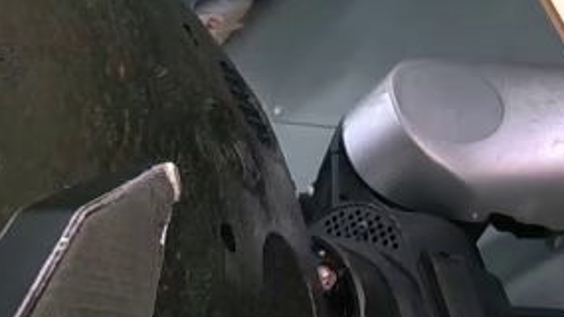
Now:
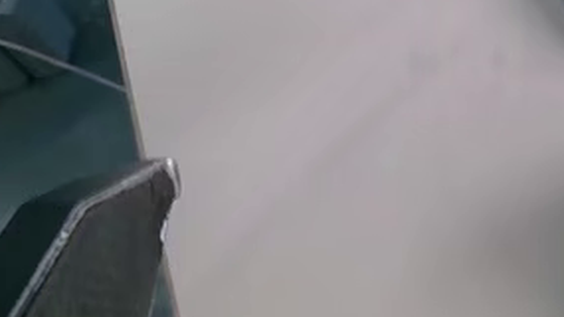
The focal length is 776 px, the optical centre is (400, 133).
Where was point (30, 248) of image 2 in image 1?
on the gripper
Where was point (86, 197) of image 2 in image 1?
on the gripper
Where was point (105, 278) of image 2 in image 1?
on the gripper
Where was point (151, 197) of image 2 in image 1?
on the gripper
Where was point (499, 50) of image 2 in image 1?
out of view
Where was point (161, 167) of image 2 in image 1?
on the gripper
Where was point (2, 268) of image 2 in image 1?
on the gripper
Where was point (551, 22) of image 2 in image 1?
out of view
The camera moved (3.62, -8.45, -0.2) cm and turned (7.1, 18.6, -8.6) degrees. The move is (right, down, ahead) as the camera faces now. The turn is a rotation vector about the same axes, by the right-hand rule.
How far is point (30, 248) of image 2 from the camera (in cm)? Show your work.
Match in image 1: it moves with the camera, so can't triangulate
Depth ~ 7.0 cm
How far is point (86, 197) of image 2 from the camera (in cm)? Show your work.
Match in image 1: it moves with the camera, so can't triangulate
Depth ~ 7.9 cm
